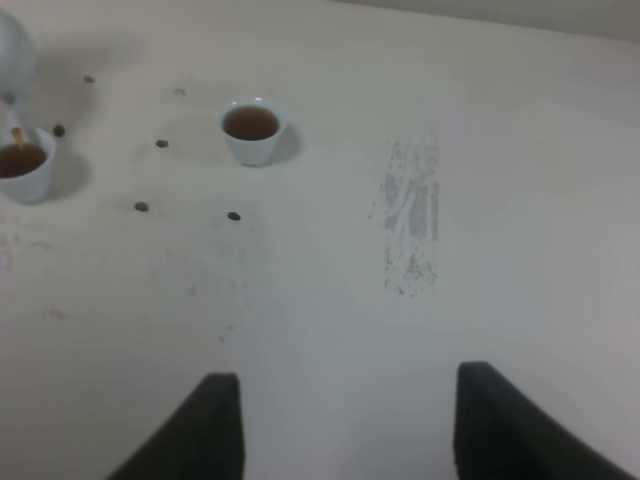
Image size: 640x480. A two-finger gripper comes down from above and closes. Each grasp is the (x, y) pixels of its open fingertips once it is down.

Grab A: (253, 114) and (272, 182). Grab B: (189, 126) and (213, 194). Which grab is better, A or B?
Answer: A

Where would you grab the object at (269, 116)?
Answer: [[205, 149], [301, 144]]

